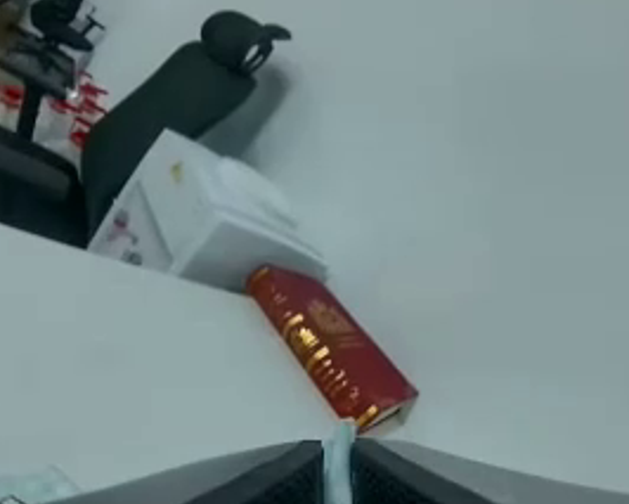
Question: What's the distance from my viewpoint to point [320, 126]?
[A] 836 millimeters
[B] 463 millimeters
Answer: [A]

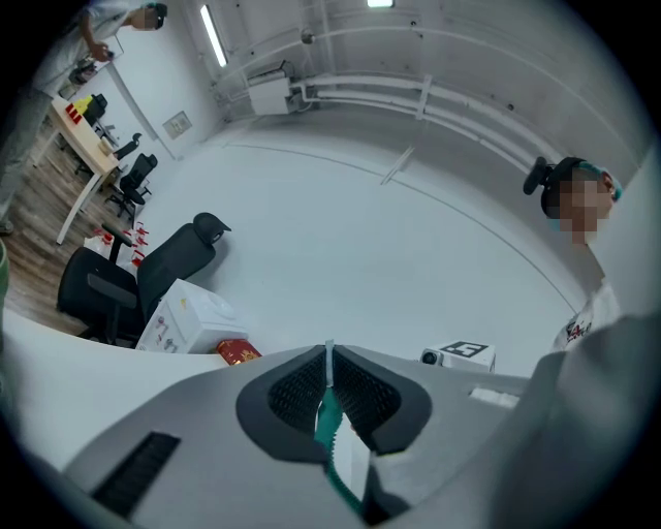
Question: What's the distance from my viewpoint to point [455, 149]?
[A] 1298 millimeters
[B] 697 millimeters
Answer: [A]

